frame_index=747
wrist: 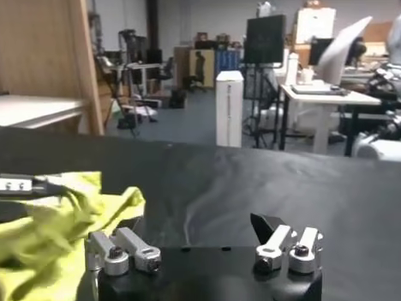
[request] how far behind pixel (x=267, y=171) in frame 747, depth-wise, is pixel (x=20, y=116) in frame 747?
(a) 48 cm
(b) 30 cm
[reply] a
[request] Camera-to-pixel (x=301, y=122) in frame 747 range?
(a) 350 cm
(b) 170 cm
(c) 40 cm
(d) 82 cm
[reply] a
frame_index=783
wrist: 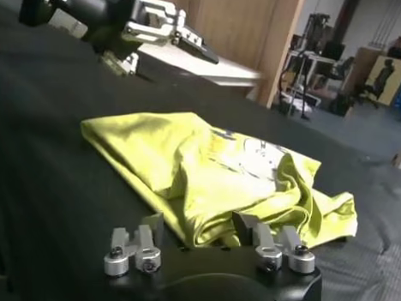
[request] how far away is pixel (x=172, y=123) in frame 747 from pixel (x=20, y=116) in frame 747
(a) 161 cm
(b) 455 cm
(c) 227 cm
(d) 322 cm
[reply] d
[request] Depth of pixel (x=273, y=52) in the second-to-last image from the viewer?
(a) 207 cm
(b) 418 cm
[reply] a
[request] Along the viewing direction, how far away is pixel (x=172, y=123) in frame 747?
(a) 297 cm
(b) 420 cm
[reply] b
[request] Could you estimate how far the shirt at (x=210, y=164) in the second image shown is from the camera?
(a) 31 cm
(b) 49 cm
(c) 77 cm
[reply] a
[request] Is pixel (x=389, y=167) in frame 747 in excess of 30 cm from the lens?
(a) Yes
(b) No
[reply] a
